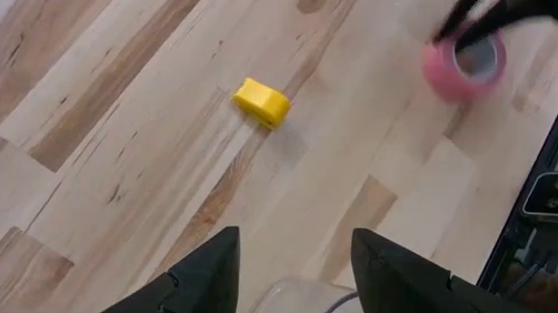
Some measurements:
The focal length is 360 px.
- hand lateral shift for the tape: right by 14.9 centimetres
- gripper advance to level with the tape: 19.9 centimetres
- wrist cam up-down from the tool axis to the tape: up by 4.0 centimetres
